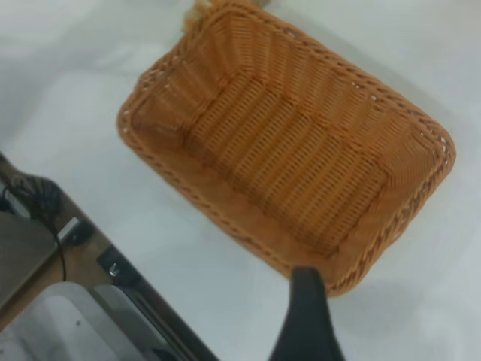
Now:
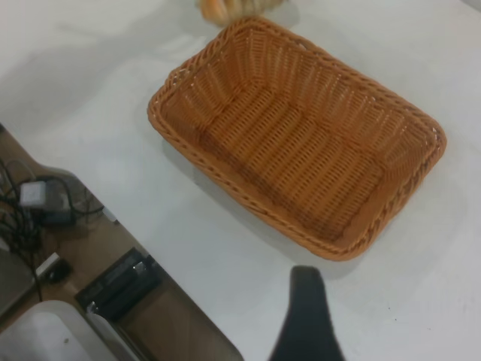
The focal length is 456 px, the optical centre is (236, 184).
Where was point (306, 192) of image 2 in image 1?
[299, 202]
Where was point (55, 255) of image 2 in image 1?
[75, 219]
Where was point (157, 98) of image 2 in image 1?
[126, 108]
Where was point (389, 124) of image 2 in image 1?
[392, 128]
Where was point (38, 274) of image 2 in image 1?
[60, 238]
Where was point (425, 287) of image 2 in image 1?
[430, 308]
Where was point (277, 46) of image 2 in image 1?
[264, 33]
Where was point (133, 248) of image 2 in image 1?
hidden
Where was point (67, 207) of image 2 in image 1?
hidden
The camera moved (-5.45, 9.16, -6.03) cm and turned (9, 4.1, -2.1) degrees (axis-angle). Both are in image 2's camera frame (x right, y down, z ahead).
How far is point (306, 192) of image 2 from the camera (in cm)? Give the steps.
In image 1: (299, 202)
Lens distortion: small
With the camera's turn undone = (299, 202) rotated by (-9, -4.1, 2.1) degrees = (265, 276)
Disparity in y = 276 - 192 = 84 px
Pixels from centre = 276 - 184 = 92 px
Depth = (focal length * move down - pixels from centre * move ahead) / disparity = (456 * 9.16 - 92 * (-6.03)) / 84 = (4176.96 - (-554.76)) / 84 = 4731.72 / 84 = 56.3 cm
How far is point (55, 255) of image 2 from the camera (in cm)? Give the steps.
In image 1: (75, 219)
Lens distortion: small
With the camera's turn undone = (75, 219) rotated by (-9, -4.1, 2.1) degrees = (30, 288)
Disparity in y = 288 - 255 = 33 px
Pixels from centre = 288 - 184 = 104 px
Depth = (focal length * move down - pixels from centre * move ahead) / disparity = (456 * 9.16 - 104 * (-6.03)) / 33 = (4176.96 - (-627.12)) / 33 = 4804.08 / 33 = 145.6 cm
